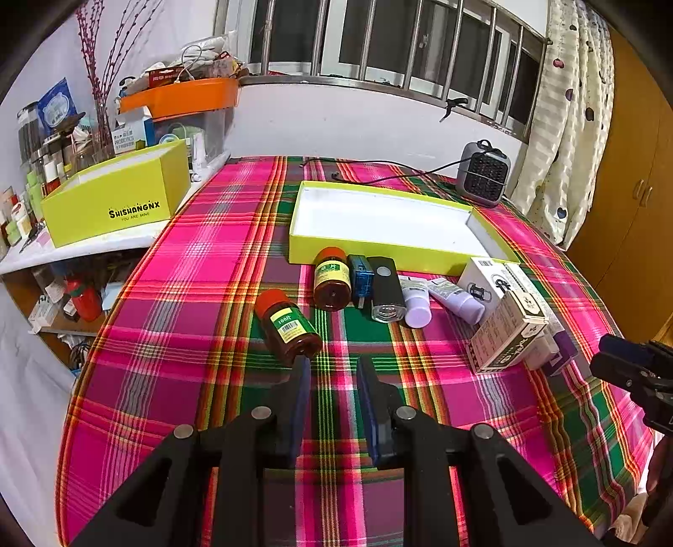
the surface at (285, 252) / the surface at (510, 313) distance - 22.4 cm
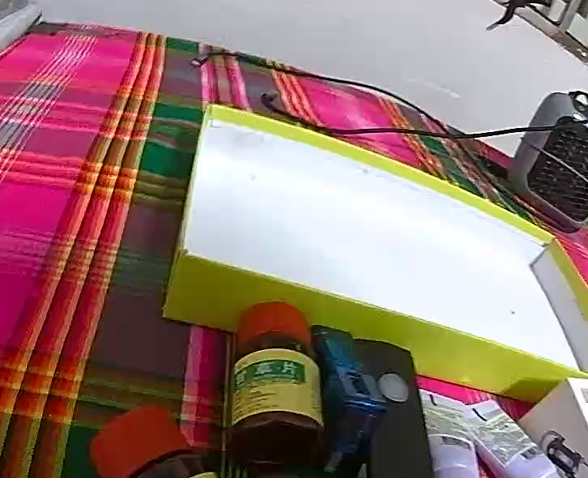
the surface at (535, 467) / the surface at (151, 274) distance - 19.0 cm
